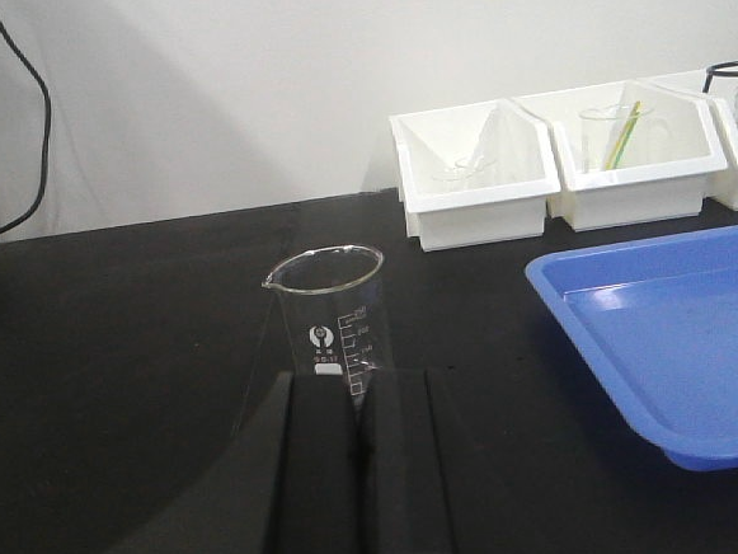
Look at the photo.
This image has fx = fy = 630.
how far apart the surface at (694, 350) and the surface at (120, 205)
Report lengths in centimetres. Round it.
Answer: Around 79 centimetres, point to point.
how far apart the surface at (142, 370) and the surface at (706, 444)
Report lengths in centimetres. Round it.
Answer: Around 42 centimetres, point to point.
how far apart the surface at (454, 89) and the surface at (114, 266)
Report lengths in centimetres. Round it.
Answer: Around 51 centimetres, point to point.
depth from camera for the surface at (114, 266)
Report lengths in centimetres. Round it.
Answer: I'd estimate 78 centimetres.
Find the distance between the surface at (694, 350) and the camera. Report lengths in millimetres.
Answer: The surface at (694, 350) sits about 438 millimetres away.
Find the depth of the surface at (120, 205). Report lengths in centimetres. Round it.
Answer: Somewhere near 93 centimetres.
